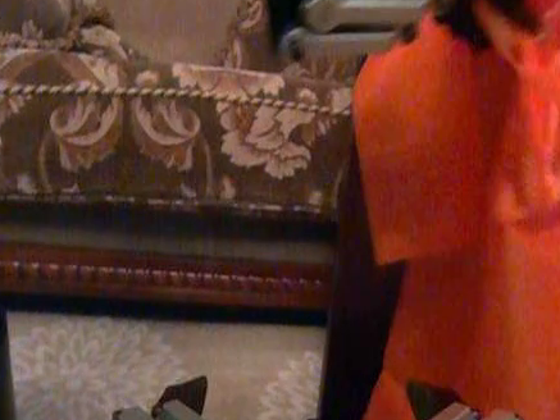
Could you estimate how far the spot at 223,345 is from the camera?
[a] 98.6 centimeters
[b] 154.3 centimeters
[a]
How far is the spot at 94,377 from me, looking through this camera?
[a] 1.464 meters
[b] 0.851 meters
[b]
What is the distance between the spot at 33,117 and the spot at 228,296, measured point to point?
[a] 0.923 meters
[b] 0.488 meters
[b]
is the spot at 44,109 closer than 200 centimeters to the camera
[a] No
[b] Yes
[b]
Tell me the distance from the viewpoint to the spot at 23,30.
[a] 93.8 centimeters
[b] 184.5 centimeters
[a]
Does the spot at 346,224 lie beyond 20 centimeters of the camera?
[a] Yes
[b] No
[a]
